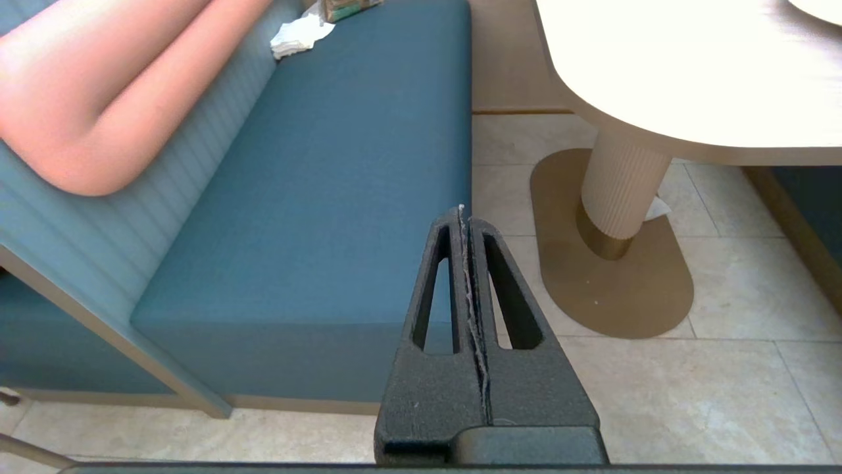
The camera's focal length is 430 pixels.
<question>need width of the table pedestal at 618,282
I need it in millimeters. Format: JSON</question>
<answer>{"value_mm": 406}</answer>
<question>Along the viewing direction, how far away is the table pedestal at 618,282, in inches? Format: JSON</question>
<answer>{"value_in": 45.4}</answer>
